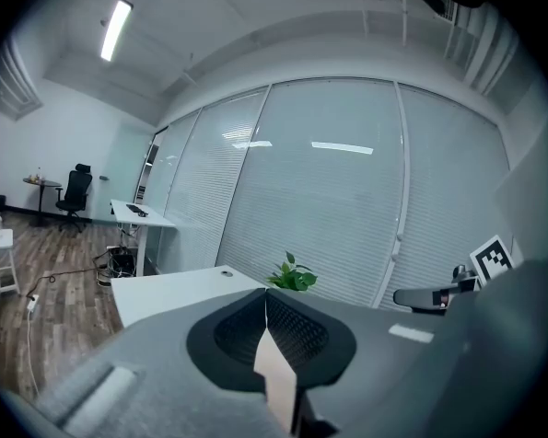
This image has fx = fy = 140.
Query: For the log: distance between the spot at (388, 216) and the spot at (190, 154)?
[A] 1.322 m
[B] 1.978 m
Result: B
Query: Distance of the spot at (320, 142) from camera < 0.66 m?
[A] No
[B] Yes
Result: A
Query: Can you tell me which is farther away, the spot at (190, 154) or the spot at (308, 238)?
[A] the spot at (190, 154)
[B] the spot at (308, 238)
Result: A
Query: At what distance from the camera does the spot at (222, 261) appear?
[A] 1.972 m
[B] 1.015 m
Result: B
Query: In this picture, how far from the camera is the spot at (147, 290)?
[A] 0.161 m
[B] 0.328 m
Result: B
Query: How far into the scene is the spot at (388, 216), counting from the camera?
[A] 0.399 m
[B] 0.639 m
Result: B
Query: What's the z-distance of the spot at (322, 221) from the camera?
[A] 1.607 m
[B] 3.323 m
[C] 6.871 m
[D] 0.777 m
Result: D
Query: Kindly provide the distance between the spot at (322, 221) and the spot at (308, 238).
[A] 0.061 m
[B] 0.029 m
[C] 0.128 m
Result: C
